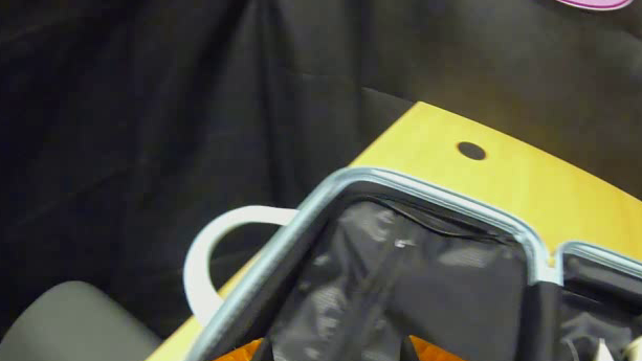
From the camera's viewpoint, the farther of the white handle at x=199, y=264 and the spot at x=250, y=357 is the white handle at x=199, y=264.
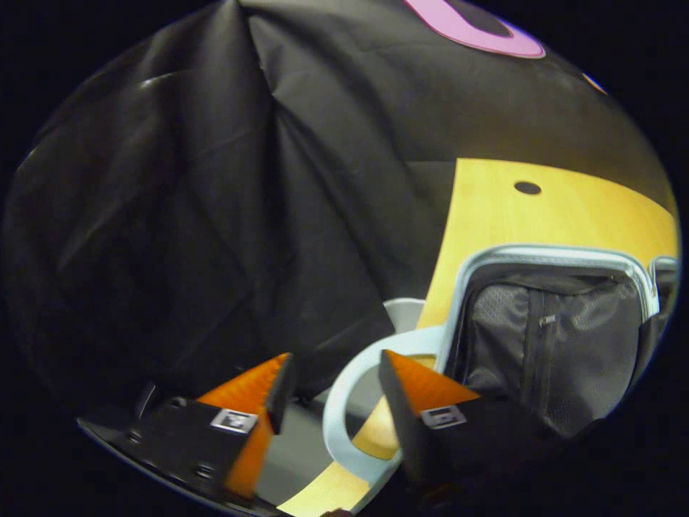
From the camera's viewpoint, the farther of the spot at x=288, y=252 and the wooden table at x=522, y=215 is the spot at x=288, y=252.
